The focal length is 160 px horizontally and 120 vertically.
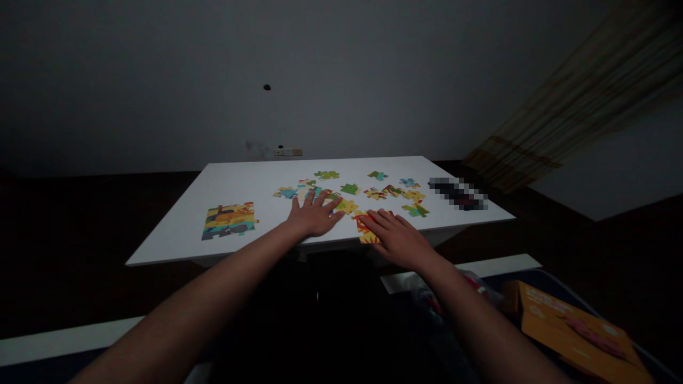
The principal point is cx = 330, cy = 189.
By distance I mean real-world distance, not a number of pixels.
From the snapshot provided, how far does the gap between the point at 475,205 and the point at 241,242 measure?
640mm

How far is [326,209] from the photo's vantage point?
1.360 ft

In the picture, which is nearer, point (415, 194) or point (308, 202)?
point (308, 202)

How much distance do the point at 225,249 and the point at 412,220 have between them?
42.8 cm

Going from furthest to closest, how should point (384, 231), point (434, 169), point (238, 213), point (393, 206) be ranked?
point (434, 169) → point (393, 206) → point (238, 213) → point (384, 231)

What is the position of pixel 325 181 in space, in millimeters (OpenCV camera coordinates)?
(-18, -36, 544)

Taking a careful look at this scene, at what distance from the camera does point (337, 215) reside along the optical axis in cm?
40.2

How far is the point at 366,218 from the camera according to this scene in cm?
40.5

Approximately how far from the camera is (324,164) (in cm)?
65.5

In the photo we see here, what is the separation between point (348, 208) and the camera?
1.451ft

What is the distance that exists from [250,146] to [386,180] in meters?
1.318

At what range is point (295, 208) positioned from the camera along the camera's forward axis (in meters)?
0.421

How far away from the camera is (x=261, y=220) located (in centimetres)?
40.0

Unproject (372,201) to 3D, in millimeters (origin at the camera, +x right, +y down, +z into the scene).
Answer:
(120, 43, 474)

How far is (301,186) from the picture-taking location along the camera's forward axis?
1.689ft

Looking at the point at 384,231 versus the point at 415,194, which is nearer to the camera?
the point at 384,231

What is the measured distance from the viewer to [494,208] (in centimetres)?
47.8

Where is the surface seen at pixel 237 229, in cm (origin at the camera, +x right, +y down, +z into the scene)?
(-21.2, 12.0, 37.5)

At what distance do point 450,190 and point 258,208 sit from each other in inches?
22.91

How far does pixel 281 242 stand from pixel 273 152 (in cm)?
139.0

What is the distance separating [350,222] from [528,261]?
769 millimetres

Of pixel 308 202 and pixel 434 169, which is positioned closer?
pixel 308 202

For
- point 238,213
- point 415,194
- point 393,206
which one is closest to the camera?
point 238,213
